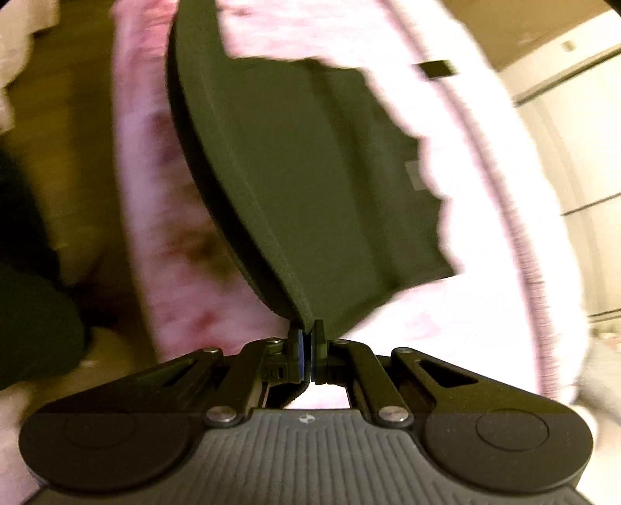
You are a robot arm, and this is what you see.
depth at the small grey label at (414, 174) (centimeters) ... 57
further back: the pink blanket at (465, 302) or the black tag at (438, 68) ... black tag
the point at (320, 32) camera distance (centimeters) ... 58
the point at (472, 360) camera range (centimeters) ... 55
